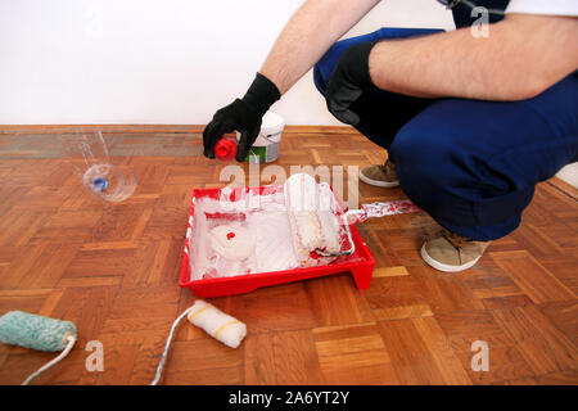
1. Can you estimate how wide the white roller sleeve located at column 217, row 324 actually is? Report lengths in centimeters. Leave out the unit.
4
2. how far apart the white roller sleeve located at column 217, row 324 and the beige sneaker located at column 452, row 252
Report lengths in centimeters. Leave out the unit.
44
